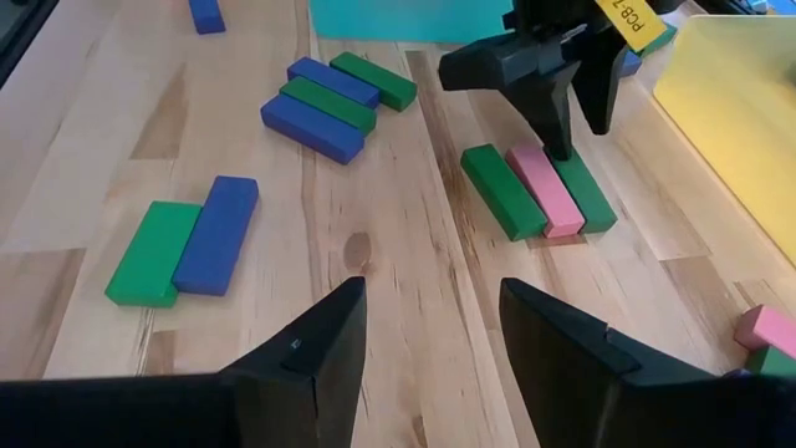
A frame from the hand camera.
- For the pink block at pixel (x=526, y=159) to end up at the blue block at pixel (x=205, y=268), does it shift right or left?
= left
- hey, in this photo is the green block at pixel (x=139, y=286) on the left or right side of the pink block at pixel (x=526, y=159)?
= left
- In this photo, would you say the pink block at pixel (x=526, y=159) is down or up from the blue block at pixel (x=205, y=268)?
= up
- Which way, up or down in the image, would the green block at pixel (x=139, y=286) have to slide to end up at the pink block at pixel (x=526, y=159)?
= up
